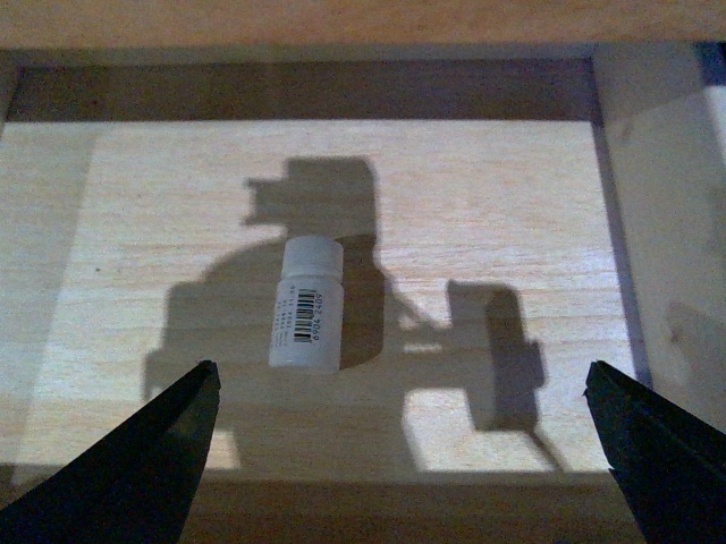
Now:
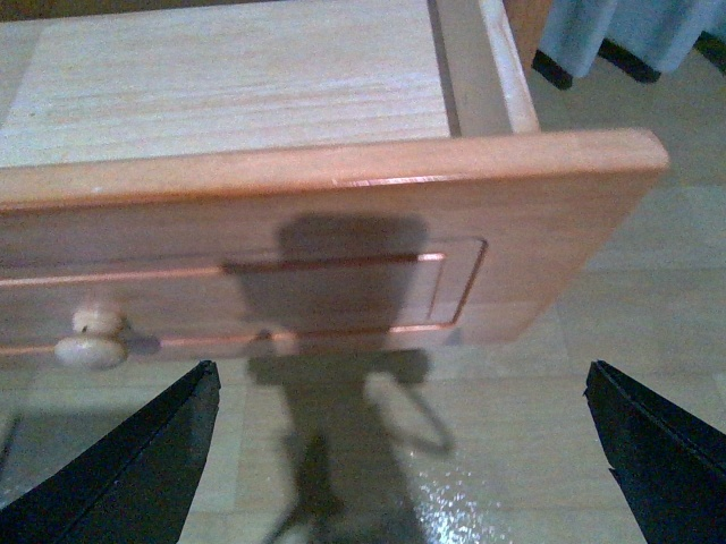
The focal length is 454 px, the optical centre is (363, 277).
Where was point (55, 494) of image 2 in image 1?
on the gripper
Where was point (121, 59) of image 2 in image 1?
[203, 186]
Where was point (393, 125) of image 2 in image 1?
[562, 333]
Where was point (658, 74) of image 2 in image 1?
out of view
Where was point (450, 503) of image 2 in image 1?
out of view
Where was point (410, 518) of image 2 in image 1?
out of view
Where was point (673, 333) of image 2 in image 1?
out of view
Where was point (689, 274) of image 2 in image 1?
out of view
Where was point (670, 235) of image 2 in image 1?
out of view
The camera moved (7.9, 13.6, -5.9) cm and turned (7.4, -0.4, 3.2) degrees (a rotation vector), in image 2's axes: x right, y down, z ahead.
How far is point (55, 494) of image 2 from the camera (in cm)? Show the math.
Same point in image 1: it moves with the camera, so can't triangulate
Estimated depth ≈ 6.3 cm
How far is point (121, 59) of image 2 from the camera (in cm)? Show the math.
Same point in image 1: (203, 186)
Lens distortion: small
With the camera's turn undone = (203, 186) rotated by (-7.4, 0.4, -3.2) degrees = (206, 255)
Shift in y = 255 - 59 = 196 px
Pixels from centre = 255 - 277 = -22 px
Depth = (focal length · move down - pixels from centre · move ahead) / shift = (454 · 13.6 - (-22) · (-5.9)) / 196 = (6174.4 - 129.8) / 196 = 6044.6 / 196 = 30.8 cm
